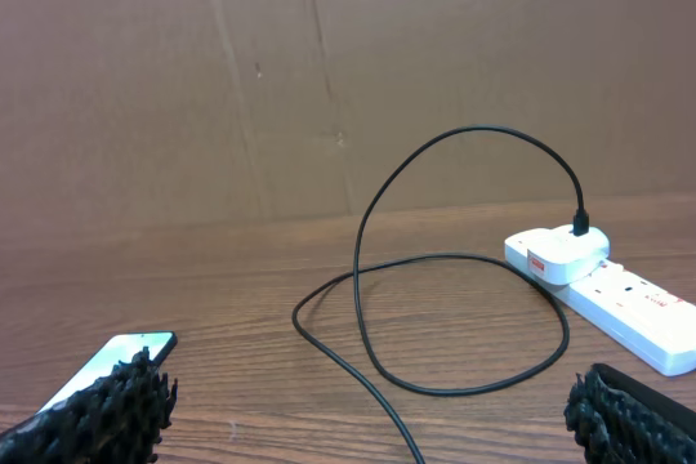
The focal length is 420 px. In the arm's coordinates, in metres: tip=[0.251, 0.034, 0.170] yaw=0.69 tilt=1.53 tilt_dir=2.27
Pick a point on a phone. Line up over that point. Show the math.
Phone: pixel (128, 343)
Where the gripper would land: below the picture
Error right in the picture ≈ -0.285 m
Error up in the picture ≈ 0.253 m
Picture right, in the arm's axes = (cos(yaw), sin(yaw)) = (cos(0.69), sin(0.69)) = (0.771, 0.637)
Picture up, in the arm's axes = (-sin(yaw), cos(yaw)) = (-0.637, 0.771)
Move = error right × picture right + error up × picture up = -0.285 × (0.771, 0.637) + 0.253 × (-0.637, 0.771) = (-0.381, 0.014) m
Target = tip + move = (0.251, 0.034) + (-0.381, 0.014) = (-0.130, 0.048) m
Length of the move = √((-0.381)² + 0.014²) = 0.381 m
Already lined up (within 0.02 m)? 0.381 ≥ 0.02, so no
